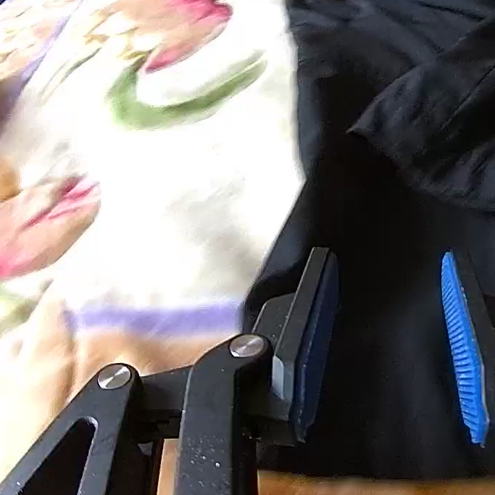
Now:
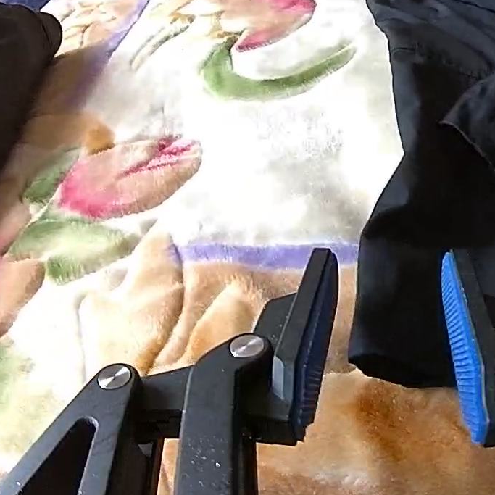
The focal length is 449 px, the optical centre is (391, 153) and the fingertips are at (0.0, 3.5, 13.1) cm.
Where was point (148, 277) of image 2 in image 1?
[43, 349]
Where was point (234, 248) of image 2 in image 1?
[124, 314]
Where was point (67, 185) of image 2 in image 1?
out of view
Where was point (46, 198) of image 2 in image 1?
out of view
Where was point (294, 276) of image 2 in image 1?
[185, 346]
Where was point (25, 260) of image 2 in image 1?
out of view
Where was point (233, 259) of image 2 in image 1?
[123, 326]
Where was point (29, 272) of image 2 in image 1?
out of view
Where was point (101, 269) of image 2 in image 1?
[2, 338]
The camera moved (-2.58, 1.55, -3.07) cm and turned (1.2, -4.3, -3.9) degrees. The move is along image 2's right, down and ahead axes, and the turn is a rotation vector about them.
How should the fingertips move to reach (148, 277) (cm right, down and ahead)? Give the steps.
In image 1: (43, 349)
Lens distortion: too large to triangulate
Estimated depth ≈ 15.0 cm
Right of the camera ≈ -9.4 cm
Down from the camera ≈ 4.8 cm
From the fingertips = (right, down, depth) - fingertips = (-9.4, 4.8, 15.0) - (0.0, 3.5, 13.1) = (-9.4, 1.3, 1.9) cm
If I closed now, would that point be between the fingertips? no
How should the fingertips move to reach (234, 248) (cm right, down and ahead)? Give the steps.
In image 1: (124, 314)
Lens distortion: too large to triangulate
Estimated depth ≈ 17.0 cm
Right of the camera ≈ -6.3 cm
Down from the camera ≈ 3.9 cm
From the fingertips = (right, down, depth) - fingertips = (-6.3, 3.9, 17.0) - (0.0, 3.5, 13.1) = (-6.3, 0.4, 3.9) cm
If I closed now, would that point be between the fingertips? no
